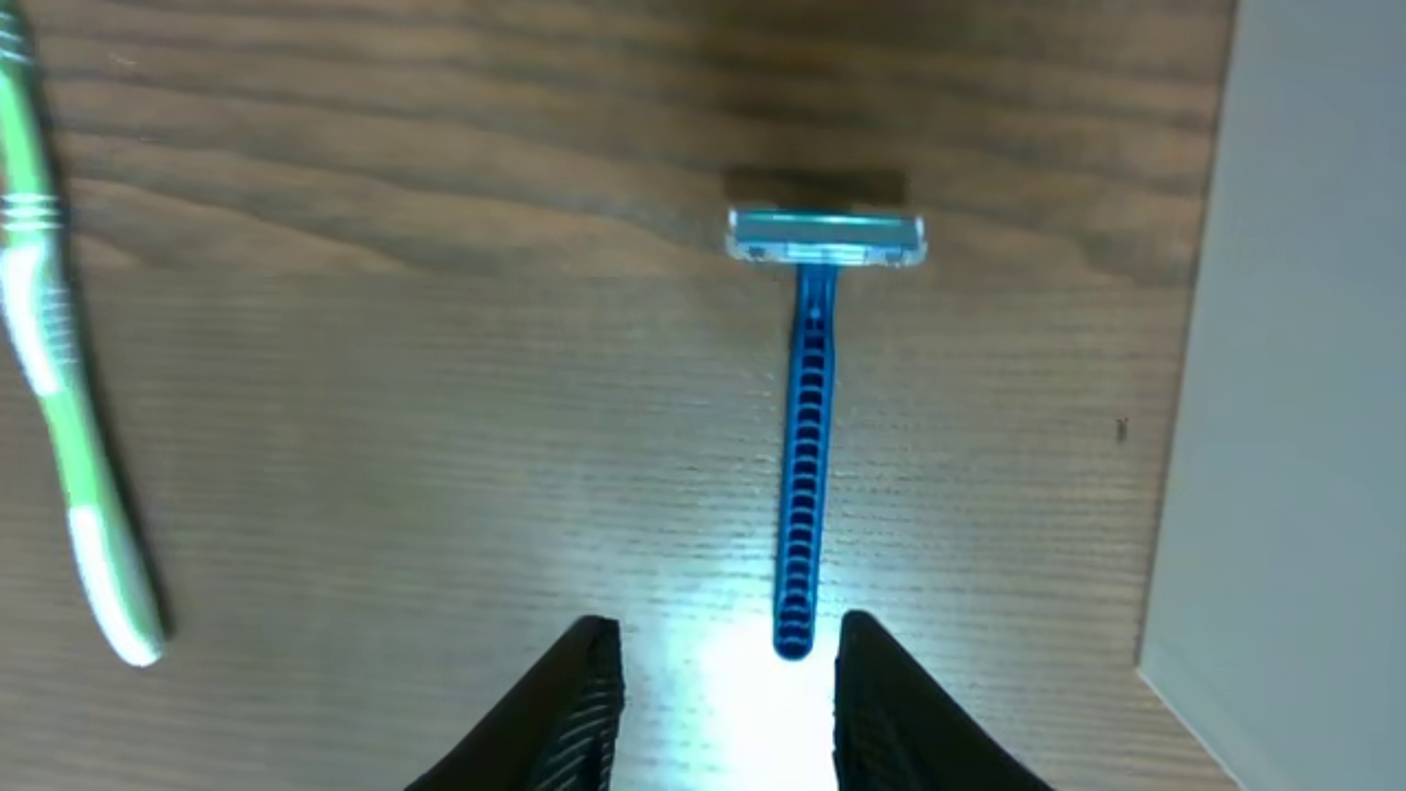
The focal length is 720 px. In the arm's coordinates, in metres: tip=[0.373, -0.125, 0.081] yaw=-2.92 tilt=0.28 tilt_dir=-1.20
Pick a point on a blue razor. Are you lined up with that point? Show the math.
Blue razor: pixel (813, 240)
Spot straight below the gripper: (721, 464)
Error right in the image ≈ 0.021 m
Error up in the image ≈ 0.056 m
Image right, in the arm's axes = (cos(yaw), sin(yaw)) = (cos(-2.92), sin(-2.92)) = (-0.976, -0.220)
Image up, in the arm's axes = (-sin(yaw), cos(yaw)) = (0.220, -0.976)
Move = error right × image right + error up × image up = 0.021 × (-0.976, -0.220) + 0.056 × (0.220, -0.976) = (-0.008, -0.059) m
Target = tip + move = (0.373, -0.125) + (-0.008, -0.059) = (0.365, -0.184) m
Distance to move = √((-0.008)² + (-0.059)²) = 0.060 m
Lined up (within 0.02 m)? 0.060 ≥ 0.02, so no
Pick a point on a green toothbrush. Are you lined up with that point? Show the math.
Green toothbrush: pixel (31, 260)
Spot straight below the gripper: (721, 464)
Error right in the image ≈ -0.173 m
Error up in the image ≈ 0.051 m
Image right, in the arm's axes = (cos(yaw), sin(yaw)) = (cos(-2.92), sin(-2.92)) = (-0.976, -0.220)
Image up, in the arm's axes = (-sin(yaw), cos(yaw)) = (0.220, -0.976)
Move = error right × image right + error up × image up = -0.173 × (-0.976, -0.220) + 0.051 × (0.220, -0.976) = (0.180, -0.012) m
Target = tip + move = (0.373, -0.125) + (0.180, -0.012) = (0.553, -0.137) m
Distance to move = √(0.180² + (-0.012)²) = 0.180 m
Lined up (within 0.02 m)? 0.180 ≥ 0.02, so no
